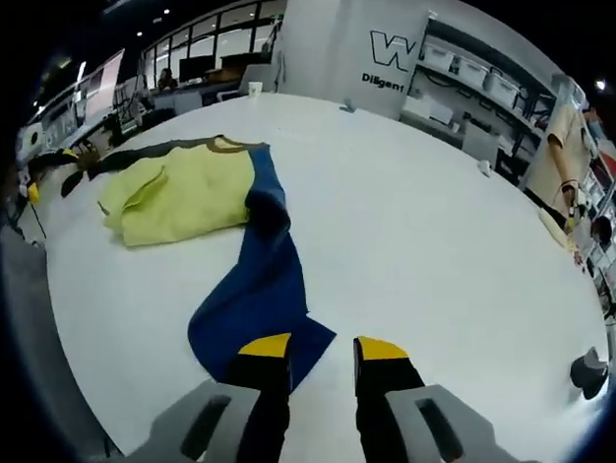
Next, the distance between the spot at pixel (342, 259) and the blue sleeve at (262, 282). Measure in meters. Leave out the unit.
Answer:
0.085
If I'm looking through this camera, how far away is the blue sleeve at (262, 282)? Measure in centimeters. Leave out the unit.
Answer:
17.8
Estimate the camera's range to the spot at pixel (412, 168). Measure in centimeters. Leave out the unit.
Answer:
41.1
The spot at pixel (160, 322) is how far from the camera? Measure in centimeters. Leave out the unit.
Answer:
13.9
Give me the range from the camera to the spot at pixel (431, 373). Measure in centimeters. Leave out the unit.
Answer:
12.7
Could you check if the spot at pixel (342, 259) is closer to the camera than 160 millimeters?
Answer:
no
